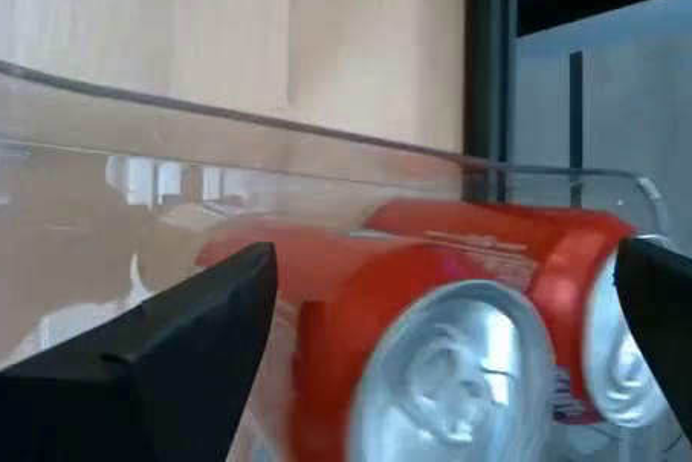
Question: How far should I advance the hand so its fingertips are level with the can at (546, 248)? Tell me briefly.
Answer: The can at (546, 248): 34 mm.

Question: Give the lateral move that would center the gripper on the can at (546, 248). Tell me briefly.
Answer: About 33 mm right.

